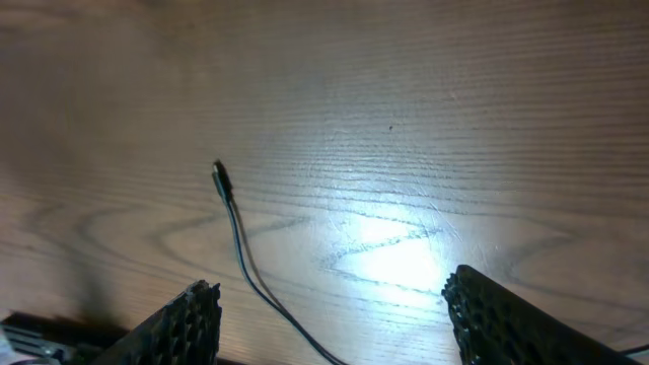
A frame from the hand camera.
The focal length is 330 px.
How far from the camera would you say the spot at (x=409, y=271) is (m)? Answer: About 0.269 meters
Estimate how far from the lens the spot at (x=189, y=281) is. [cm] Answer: About 35.8 centimeters
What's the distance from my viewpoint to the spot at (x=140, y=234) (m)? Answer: About 0.356 meters
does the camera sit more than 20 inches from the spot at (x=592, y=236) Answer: Nope
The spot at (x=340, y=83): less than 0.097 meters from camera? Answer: Nope
